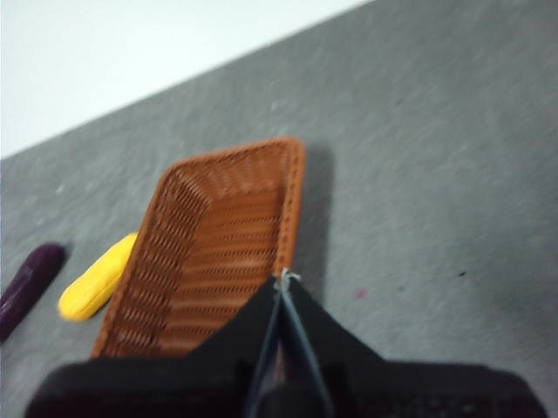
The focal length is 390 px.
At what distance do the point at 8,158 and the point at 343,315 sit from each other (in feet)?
2.76

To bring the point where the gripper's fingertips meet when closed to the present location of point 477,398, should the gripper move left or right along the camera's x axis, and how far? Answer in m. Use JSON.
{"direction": "right", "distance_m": 0.026}

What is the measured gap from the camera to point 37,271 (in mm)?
532

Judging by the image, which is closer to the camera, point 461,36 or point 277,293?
point 277,293

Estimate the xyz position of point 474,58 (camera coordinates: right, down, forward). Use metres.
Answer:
(0.230, -0.182, 0.481)

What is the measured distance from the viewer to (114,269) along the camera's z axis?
46.9cm

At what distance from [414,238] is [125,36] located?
59.6cm

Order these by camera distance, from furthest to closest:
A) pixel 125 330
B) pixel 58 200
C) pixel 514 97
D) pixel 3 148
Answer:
pixel 3 148
pixel 58 200
pixel 514 97
pixel 125 330

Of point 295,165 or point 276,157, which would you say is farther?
point 276,157

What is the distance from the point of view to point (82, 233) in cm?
58.8

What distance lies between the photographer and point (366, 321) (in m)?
0.35

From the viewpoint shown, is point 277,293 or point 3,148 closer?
point 277,293

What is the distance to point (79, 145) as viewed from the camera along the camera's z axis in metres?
0.75

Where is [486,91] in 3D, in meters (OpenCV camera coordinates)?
(0.225, -0.131, 0.444)

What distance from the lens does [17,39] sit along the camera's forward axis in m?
0.67

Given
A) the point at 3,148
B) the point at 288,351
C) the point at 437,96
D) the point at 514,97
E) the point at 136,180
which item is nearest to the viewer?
the point at 288,351

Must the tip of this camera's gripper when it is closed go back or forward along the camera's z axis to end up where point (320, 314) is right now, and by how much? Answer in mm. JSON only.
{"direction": "back", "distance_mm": 35}

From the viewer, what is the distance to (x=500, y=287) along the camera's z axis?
32.3 cm

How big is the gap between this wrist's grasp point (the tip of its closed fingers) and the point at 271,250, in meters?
0.29

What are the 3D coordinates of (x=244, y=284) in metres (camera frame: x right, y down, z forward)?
(-0.043, 0.079, 0.406)

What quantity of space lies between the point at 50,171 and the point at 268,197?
1.651 feet

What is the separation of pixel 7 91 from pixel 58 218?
0.31 meters

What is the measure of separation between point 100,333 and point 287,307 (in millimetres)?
324

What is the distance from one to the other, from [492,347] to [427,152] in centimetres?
20.9

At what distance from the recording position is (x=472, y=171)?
0.39m

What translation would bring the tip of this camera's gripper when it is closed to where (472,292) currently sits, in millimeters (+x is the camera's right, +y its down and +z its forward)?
(156, 45, 196)

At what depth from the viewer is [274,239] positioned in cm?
42.6
